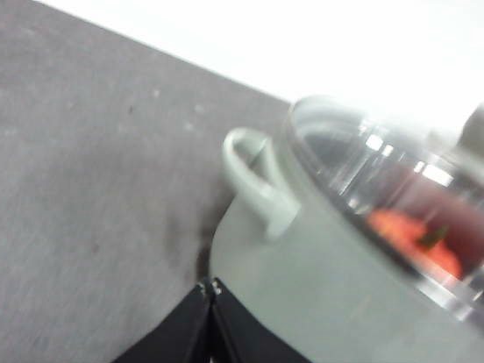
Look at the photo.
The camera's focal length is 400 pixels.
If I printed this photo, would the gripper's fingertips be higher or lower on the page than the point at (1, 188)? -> Lower.
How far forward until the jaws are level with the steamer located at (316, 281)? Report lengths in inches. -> 2.5 inches.
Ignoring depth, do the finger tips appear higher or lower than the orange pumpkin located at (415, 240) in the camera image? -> Lower.
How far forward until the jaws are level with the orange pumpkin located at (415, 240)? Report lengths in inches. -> 6.3 inches.
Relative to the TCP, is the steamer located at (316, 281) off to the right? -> Yes.
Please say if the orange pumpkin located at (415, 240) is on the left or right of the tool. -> Right.
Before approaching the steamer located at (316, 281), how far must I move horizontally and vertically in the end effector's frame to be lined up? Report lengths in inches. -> Right 2.2 inches / down 1.3 inches.
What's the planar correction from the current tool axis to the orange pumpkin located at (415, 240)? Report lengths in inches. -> Right 6.1 inches / down 2.2 inches.
